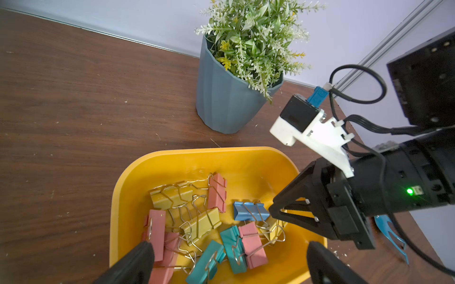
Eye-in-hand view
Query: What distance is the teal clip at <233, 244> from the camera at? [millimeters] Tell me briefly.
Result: About 213mm.
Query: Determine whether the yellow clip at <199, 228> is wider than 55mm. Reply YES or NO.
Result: NO.
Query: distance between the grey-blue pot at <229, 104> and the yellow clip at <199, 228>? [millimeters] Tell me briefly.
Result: Roughly 170mm.
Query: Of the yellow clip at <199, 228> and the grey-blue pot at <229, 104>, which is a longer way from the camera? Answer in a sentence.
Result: The grey-blue pot sits farther back.
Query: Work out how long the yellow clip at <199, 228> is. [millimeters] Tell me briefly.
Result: Probably 48mm.
